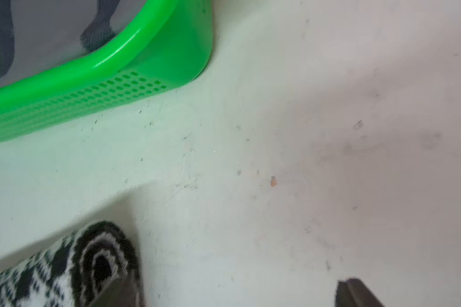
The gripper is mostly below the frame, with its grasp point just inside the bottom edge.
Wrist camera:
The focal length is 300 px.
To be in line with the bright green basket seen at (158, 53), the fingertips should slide 5.6 cm left.
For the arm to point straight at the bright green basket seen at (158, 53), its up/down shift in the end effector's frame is 3.8 cm up.
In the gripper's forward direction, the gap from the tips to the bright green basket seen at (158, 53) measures 13.1 cm.
